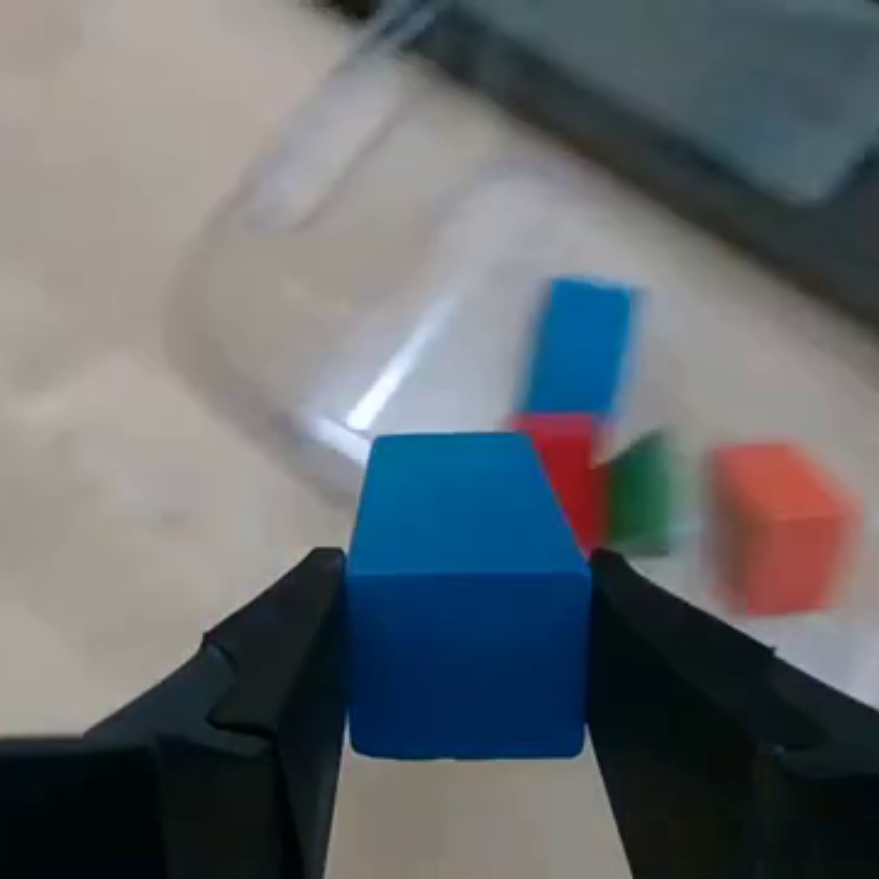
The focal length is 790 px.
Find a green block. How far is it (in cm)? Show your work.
Pixel: (645, 487)
Endpoints: (640, 438), (640, 553)
Span in the image = 553 − 438 = 115 px
Actual span ≈ 3.5 cm
Distance = focal length × actual span / span in the image = 790 × 3.5 / 115 = 24.0 cm
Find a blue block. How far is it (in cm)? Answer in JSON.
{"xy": [584, 343], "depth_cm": 26.7}
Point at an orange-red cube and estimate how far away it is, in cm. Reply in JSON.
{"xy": [772, 526], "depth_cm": 24.7}
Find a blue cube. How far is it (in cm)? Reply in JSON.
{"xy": [467, 589], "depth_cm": 9.4}
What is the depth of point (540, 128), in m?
0.31
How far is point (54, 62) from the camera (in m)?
0.32
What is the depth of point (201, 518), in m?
0.28
